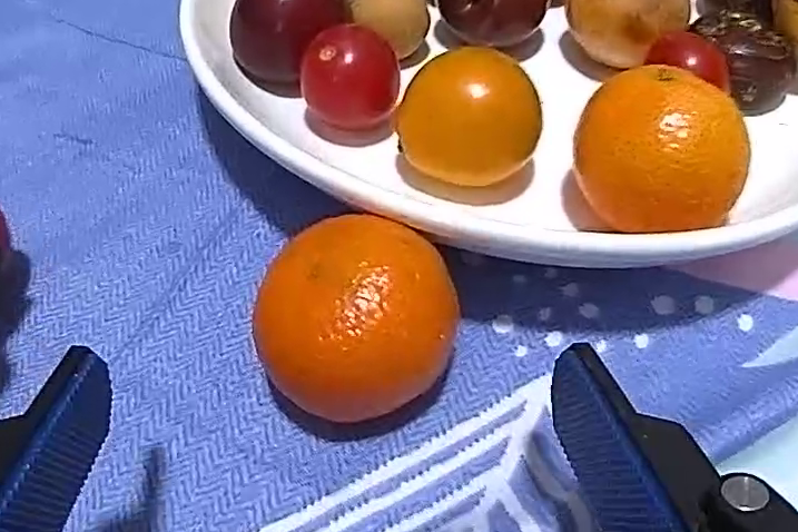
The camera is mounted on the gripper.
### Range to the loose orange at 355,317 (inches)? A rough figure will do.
Around 5 inches

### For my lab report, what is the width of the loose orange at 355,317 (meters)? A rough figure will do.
Around 0.04 meters

